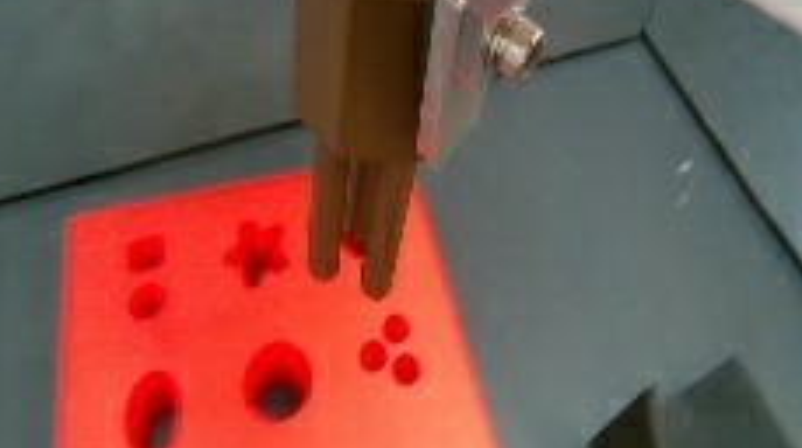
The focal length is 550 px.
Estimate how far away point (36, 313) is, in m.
0.366
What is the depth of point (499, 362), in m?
0.381
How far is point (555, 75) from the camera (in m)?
0.521
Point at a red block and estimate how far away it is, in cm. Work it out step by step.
Pixel: (260, 428)
Edges: (57, 397), (481, 397)
Size in the image = 481 − 57 = 424 px
Physical size ≈ 23.5 cm
Depth = focal length × physical size ÷ size in the image = 550 × 23.5 ÷ 424 = 30.5 cm
